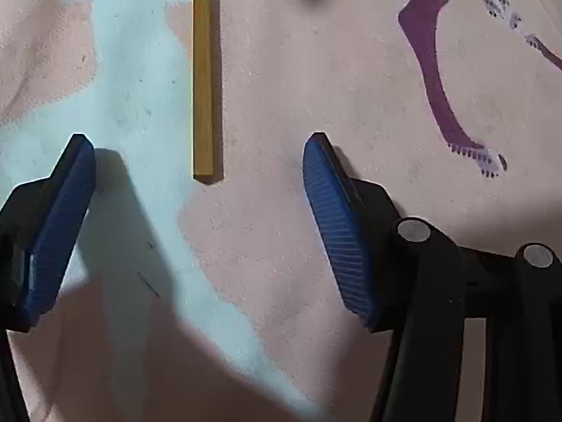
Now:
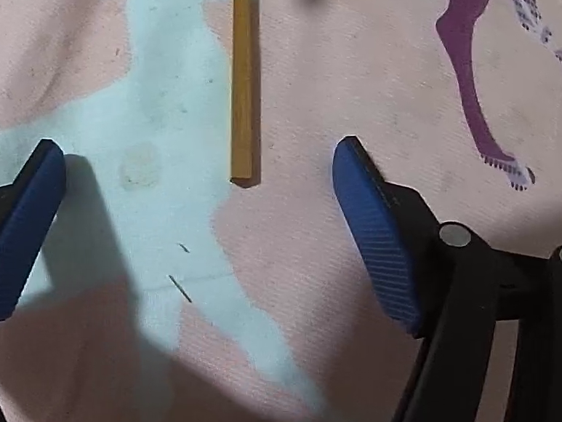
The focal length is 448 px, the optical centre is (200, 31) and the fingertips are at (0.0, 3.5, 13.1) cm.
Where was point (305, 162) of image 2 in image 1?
[269, 157]
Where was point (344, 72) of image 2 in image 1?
[307, 68]
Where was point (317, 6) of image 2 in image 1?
[278, 5]
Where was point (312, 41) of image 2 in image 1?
[274, 38]
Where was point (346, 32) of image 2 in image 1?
[308, 28]
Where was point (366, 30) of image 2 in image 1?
[328, 25]
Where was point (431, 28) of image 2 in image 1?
[394, 21]
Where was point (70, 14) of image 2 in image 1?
[37, 22]
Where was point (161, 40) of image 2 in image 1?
[124, 45]
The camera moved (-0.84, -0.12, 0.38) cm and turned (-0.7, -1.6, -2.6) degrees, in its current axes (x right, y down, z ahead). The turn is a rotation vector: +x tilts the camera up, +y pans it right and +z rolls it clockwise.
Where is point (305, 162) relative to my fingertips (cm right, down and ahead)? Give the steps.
In image 1: (269, 157)
Lens distortion: too large to triangulate
Depth by eye ≈ 12.0 cm
Right of the camera ≈ 2.9 cm
Down from the camera ≈ 3.7 cm
Offset = (right, down, depth) - fingertips = (2.9, 3.7, 12.0) - (0.0, 3.5, 13.1) = (2.9, 0.2, -1.1) cm
If I closed now, would that point be between the fingertips? maybe
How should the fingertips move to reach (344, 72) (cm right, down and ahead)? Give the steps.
In image 1: (307, 68)
Lens distortion: too large to triangulate
Depth by eye ≈ 13.6 cm
Right of the camera ≈ 4.6 cm
Down from the camera ≈ 1.3 cm
Offset = (right, down, depth) - fingertips = (4.6, 1.3, 13.6) - (0.0, 3.5, 13.1) = (4.6, -2.2, 0.5) cm
If I closed now, would that point be between the fingertips? no
